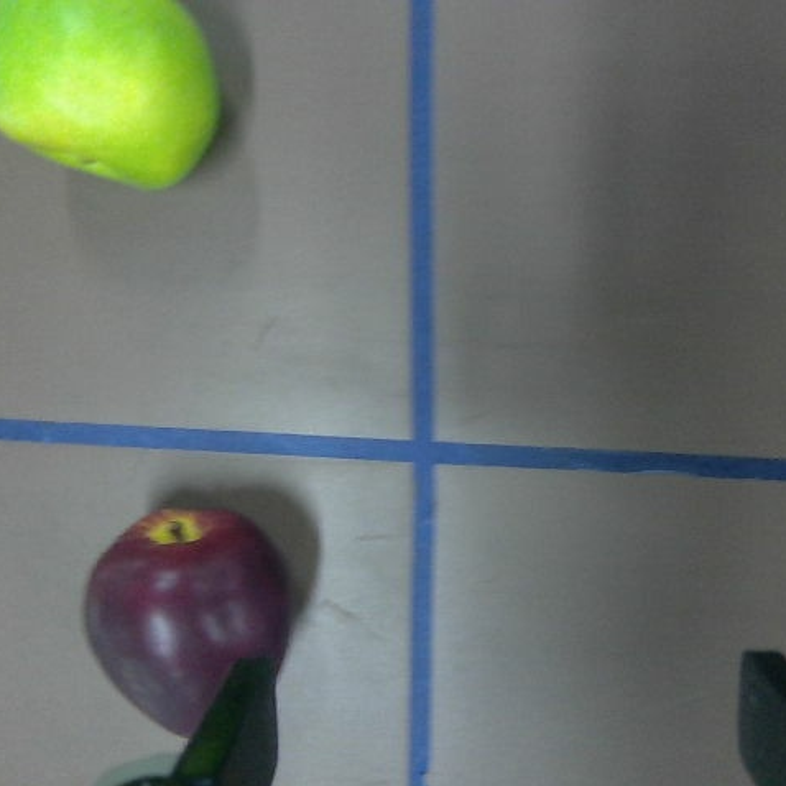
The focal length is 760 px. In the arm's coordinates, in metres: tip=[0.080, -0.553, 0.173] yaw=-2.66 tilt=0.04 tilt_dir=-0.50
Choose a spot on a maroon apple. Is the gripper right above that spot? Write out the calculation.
Maroon apple: pixel (184, 617)
Going straight down, the gripper lands at: (484, 494)
Offset right in the image ≈ -0.115 m
Offset up in the image ≈ -0.032 m
Image right, in the arm's axes = (cos(yaw), sin(yaw)) = (cos(-2.66), sin(-2.66)) = (-0.886, -0.463)
Image up, in the arm's axes = (-sin(yaw), cos(yaw)) = (0.463, -0.886)
Move = offset right × image right + offset up × image up = -0.115 × (-0.886, -0.463) + (-0.032) × (0.463, -0.886) = (0.087, 0.082) m
Target = tip + move = (0.080, -0.553) + (0.087, 0.082) = (0.167, -0.471) m
Distance to move = √(0.087² + 0.082²) = 0.120 m
Lined up (within 0.02 m)? 0.120 ≥ 0.02, so no
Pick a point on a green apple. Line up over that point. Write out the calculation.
Green apple: pixel (96, 89)
Going straight down, the gripper lands at: (484, 494)
Offset right in the image ≈ -0.126 m
Offset up in the image ≈ 0.155 m
Image right, in the arm's axes = (cos(yaw), sin(yaw)) = (cos(-2.66), sin(-2.66)) = (-0.886, -0.463)
Image up, in the arm's axes = (-sin(yaw), cos(yaw)) = (0.463, -0.886)
Move = offset right × image right + offset up × image up = -0.126 × (-0.886, -0.463) + 0.155 × (0.463, -0.886) = (0.183, -0.079) m
Target = tip + move = (0.080, -0.553) + (0.183, -0.079) = (0.263, -0.632) m
Distance to move = √(0.183² + (-0.079)²) = 0.199 m
Lined up before the move (within 0.02 m)? 0.199 ≥ 0.02, so no
